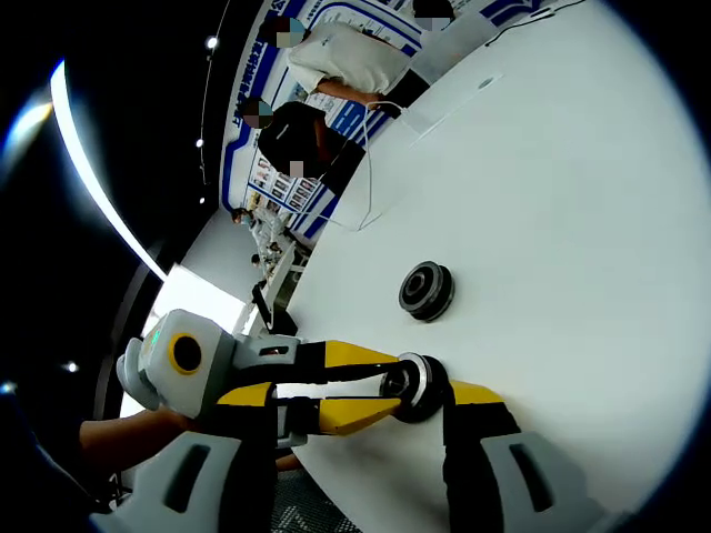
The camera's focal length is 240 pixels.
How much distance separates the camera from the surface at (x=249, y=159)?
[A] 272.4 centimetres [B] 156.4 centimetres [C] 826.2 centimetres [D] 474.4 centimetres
[A] 272.4 centimetres
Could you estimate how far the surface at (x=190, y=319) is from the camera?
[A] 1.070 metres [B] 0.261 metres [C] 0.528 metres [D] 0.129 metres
[D] 0.129 metres
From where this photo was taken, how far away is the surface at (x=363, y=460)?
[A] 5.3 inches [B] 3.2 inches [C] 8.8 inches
[A] 5.3 inches
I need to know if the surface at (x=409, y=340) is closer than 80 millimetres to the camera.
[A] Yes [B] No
[B] No
